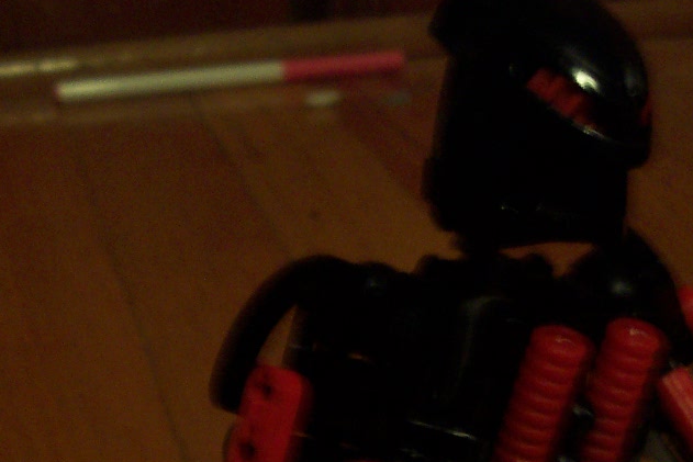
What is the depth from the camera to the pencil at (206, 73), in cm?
60.7
